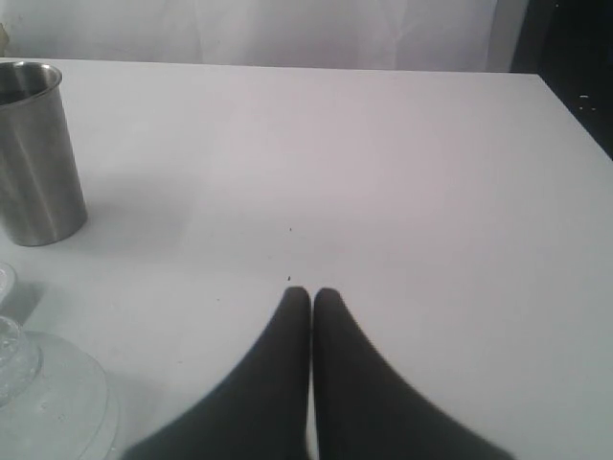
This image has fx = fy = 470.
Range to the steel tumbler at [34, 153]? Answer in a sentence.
It's roughly 32.8 centimetres from the lens.
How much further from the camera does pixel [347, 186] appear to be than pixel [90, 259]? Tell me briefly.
About 8.7 centimetres.
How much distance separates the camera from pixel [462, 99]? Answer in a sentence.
The camera is 62.6 centimetres from pixel [462, 99].
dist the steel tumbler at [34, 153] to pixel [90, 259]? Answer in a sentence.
That's roughly 8.8 centimetres.
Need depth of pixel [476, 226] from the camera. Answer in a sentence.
That's 40.3 centimetres.
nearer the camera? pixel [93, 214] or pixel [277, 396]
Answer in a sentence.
It's pixel [277, 396].
